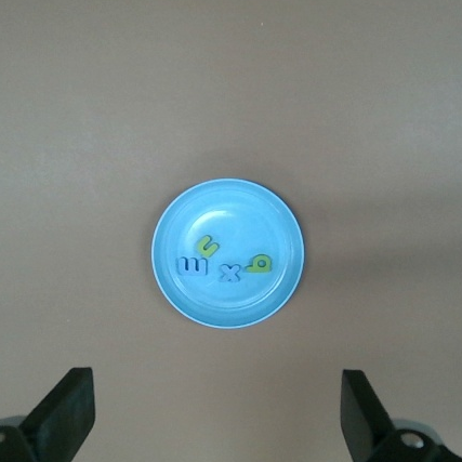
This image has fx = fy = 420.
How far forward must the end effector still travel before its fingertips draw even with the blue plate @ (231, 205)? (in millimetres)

405 mm

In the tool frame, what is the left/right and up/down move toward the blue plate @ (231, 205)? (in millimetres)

7 mm to the left, then 67 mm up

